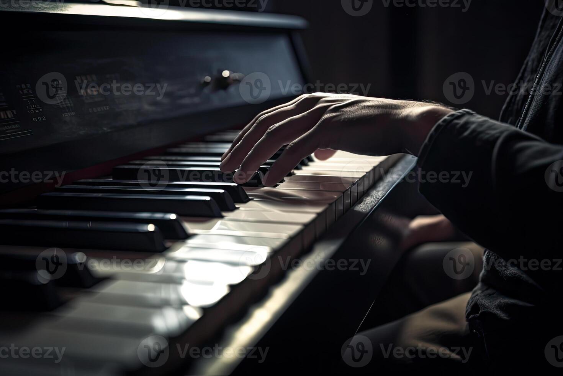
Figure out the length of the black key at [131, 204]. I'd say 8.8 centimetres.
